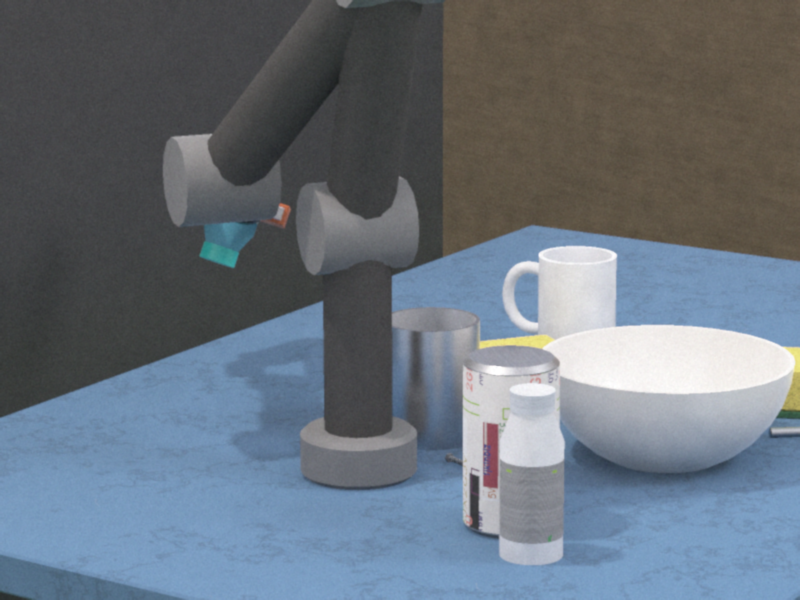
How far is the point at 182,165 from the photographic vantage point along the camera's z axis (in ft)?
6.326

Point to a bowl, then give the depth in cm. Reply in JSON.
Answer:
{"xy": [669, 417], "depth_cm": 190.8}

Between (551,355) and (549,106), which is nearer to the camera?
(551,355)

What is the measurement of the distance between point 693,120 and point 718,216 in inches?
8.05

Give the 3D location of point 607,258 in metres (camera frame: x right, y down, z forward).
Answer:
(0.176, -0.035, 2.272)

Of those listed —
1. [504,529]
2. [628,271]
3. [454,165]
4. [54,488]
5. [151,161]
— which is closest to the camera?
[504,529]

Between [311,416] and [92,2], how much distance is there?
0.453 meters

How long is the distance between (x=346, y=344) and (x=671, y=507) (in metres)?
0.259

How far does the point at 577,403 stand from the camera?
6.359 ft

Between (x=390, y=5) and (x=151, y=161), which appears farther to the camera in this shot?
(x=151, y=161)

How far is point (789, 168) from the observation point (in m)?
5.317

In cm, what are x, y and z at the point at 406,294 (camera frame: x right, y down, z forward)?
(0.6, -0.5, 249.7)

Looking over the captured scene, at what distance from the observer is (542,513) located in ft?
5.812

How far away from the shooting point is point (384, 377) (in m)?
1.938

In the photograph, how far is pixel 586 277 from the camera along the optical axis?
7.313ft

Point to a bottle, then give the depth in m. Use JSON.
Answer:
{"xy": [531, 479], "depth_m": 1.765}

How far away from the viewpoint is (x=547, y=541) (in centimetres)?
177.8

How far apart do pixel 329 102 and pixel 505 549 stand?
944 millimetres

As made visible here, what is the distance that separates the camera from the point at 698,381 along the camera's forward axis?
2.072m
